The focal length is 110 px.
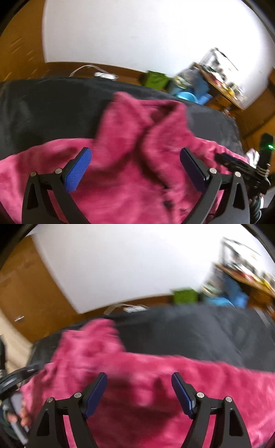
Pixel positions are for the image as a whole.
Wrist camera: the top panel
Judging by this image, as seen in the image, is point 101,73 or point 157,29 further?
point 101,73

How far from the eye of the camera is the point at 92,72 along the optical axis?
51.19 inches

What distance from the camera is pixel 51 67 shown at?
1.09 m

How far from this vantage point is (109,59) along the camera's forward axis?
119.2cm

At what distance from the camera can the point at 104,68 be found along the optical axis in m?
1.29

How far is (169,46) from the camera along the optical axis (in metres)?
1.07

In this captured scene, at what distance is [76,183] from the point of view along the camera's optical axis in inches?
2.50

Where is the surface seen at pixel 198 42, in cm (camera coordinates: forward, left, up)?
(95.6, -81.6, 98.0)

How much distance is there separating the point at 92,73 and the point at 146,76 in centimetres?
74.8

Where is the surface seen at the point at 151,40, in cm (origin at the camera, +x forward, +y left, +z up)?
(100.8, -17.8, 89.8)

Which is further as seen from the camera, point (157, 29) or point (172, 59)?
point (172, 59)

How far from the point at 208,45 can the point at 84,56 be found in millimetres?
1679

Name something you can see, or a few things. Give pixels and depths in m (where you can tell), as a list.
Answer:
- green bag (155, 80): 1.353 m
- dark bed cover (43, 110)
- white wall (129, 34): 0.936 m

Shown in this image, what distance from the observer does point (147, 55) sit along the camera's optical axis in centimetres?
117.9

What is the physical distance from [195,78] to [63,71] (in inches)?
76.21

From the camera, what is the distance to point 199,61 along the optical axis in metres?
1.20

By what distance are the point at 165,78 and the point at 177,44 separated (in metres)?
0.50
